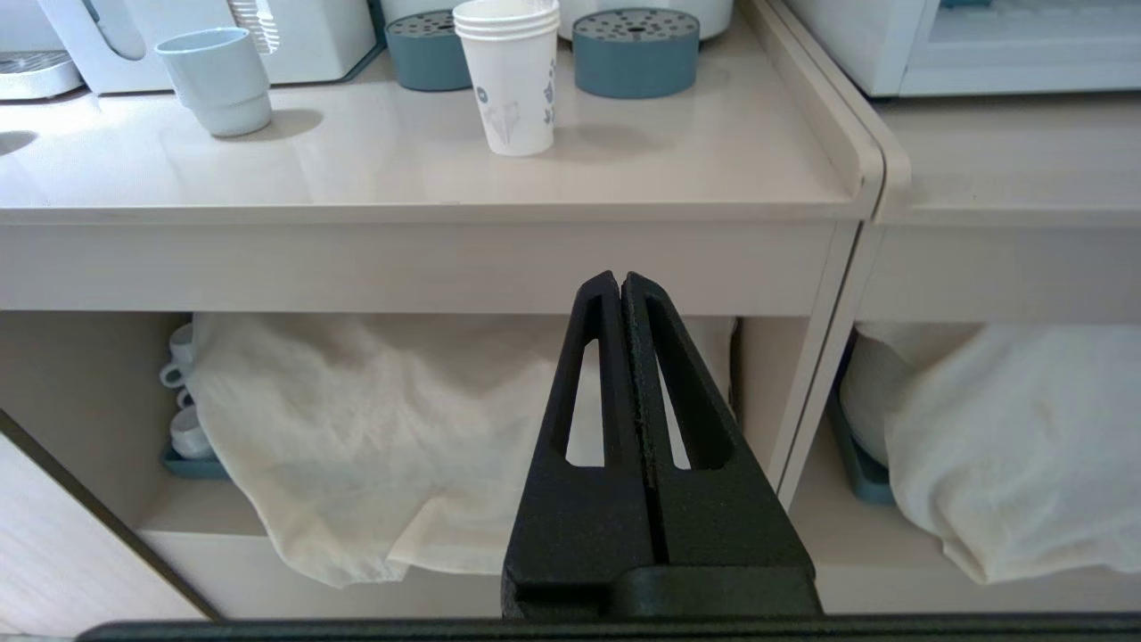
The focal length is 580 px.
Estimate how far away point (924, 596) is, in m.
0.713
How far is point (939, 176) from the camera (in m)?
0.395
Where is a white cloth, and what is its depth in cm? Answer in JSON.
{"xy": [370, 411], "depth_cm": 71.8}
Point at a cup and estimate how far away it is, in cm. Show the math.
Position in the image: (216, 69)
Opposite edges: (179, 98), (262, 64)
Size in pixels = √((262 - 179)² + (98 - 64)²) = 90 px
True size ≈ 7.3 cm
Depth = focal length · true size / size in pixels = 580 · 7.3 / 90 = 47.0 cm
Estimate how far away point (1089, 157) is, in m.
0.404
